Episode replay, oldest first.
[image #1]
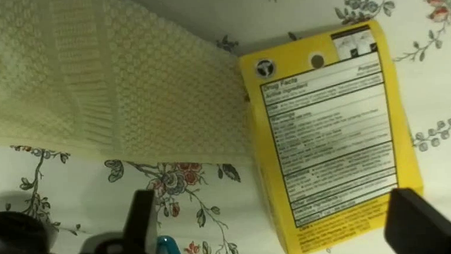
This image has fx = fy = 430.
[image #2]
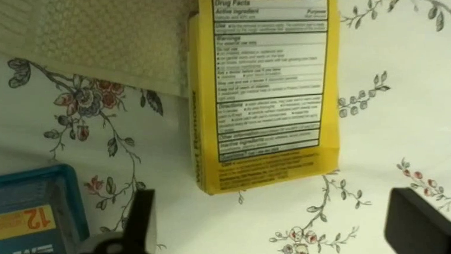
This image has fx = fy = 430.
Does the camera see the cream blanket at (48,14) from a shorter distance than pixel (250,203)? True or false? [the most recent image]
True
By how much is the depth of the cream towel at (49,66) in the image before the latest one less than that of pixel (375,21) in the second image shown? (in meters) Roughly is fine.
0.05 metres
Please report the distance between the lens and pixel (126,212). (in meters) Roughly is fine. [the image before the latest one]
Approx. 0.28 metres
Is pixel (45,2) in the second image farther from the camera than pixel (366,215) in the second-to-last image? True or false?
False
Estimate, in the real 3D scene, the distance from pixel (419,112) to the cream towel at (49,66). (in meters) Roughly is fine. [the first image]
Approx. 0.21 metres
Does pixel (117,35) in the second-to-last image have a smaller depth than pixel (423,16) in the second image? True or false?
True
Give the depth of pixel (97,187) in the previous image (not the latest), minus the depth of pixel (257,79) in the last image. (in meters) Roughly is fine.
0.05 metres
